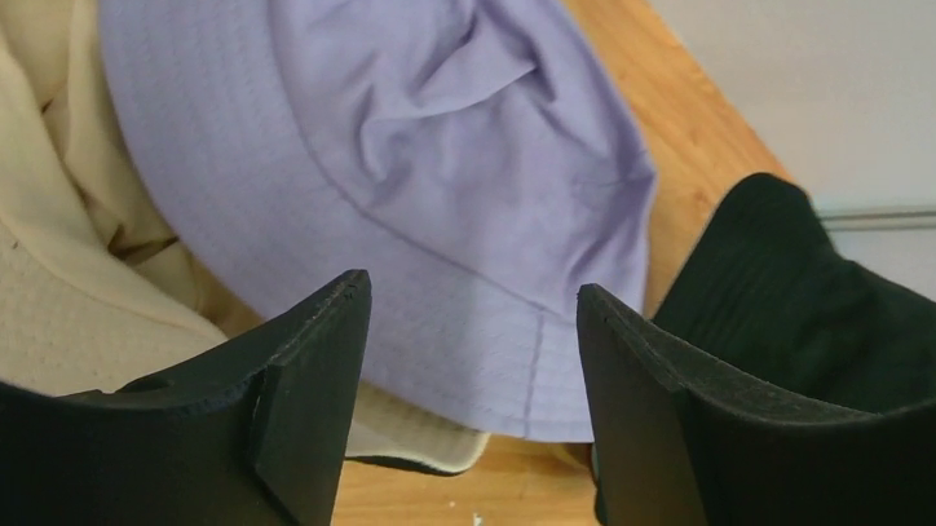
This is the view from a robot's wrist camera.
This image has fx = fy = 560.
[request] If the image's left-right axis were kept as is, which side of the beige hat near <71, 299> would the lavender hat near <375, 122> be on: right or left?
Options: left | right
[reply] right
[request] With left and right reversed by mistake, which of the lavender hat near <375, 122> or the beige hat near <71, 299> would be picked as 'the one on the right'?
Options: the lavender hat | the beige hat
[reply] the beige hat
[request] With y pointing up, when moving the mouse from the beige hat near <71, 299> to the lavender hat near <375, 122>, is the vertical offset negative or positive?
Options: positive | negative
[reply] positive
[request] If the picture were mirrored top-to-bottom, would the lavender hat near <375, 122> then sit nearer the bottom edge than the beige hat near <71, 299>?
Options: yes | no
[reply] yes
